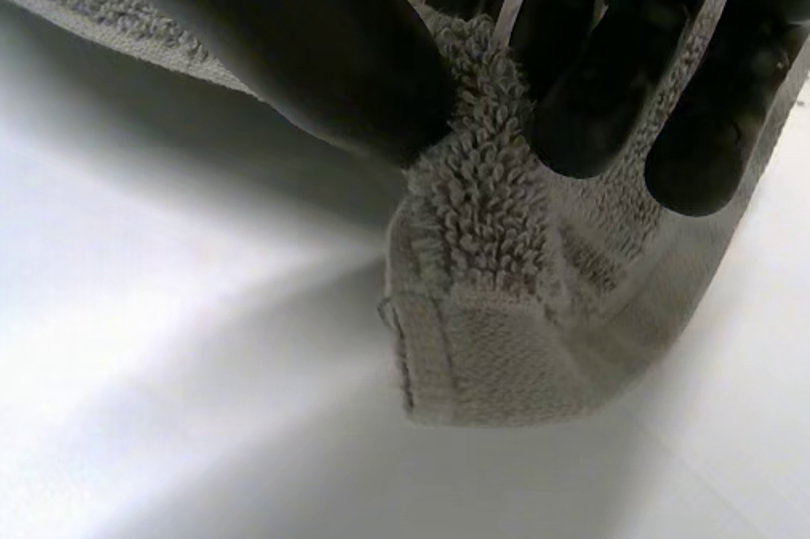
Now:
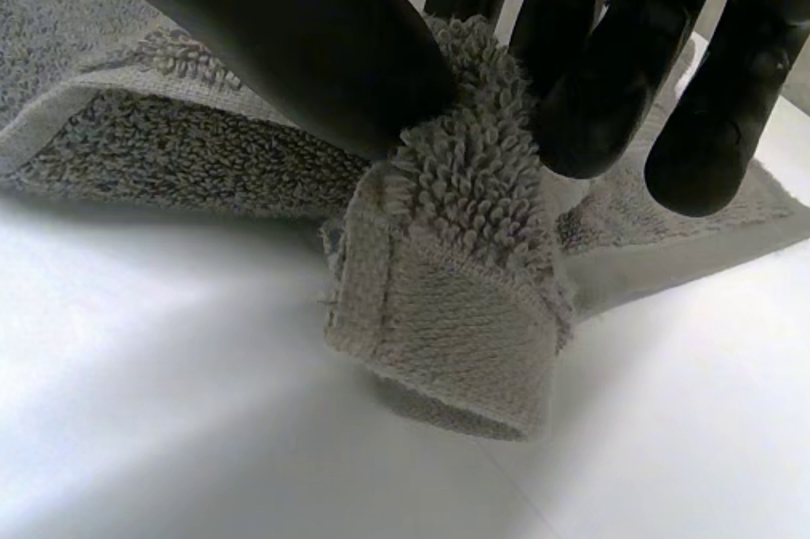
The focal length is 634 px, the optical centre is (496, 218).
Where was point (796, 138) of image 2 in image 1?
out of view
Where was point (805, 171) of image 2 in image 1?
out of view
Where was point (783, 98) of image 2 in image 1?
out of view
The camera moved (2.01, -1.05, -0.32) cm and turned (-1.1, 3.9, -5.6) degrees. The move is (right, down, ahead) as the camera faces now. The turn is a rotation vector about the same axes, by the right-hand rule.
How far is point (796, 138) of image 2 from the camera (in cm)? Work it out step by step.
In image 1: out of view, so can't triangulate
Depth ≈ 52.0 cm
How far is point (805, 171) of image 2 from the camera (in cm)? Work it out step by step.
In image 1: out of view, so can't triangulate
Depth ≈ 46.4 cm
